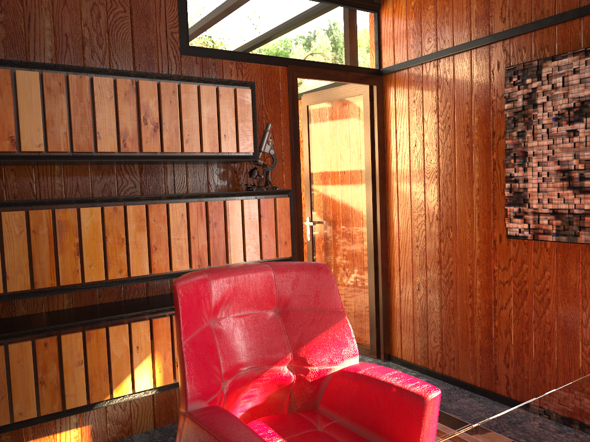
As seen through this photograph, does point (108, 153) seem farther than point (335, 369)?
Yes

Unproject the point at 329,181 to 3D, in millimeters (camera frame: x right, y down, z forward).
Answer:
(252, -294, 3757)

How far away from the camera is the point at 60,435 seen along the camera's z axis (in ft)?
7.83

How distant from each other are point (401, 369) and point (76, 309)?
2.05 metres

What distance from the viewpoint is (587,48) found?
2.24 m

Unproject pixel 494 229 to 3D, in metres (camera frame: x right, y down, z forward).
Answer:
(1.08, 0.05, 2.75)

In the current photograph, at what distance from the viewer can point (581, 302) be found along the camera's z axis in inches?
94.2

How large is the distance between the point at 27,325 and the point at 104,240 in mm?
455

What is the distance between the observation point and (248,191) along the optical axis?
8.33ft

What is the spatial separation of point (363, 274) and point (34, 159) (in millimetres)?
2261

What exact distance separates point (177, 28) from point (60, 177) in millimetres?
962

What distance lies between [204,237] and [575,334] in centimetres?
182

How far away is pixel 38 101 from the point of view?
2.00 meters

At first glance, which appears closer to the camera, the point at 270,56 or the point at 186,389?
the point at 186,389

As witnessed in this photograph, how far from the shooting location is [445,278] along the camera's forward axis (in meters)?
3.06

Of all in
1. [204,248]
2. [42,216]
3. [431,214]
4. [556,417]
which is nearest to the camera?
[556,417]

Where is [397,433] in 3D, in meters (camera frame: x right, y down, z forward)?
(0.29, 0.59, 1.42)

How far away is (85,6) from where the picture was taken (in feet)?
7.80

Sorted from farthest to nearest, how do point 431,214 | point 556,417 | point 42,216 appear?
point 431,214
point 42,216
point 556,417

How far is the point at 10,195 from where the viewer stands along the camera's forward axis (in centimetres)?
224

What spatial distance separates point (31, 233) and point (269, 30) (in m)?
1.72

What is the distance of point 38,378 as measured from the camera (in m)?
2.04
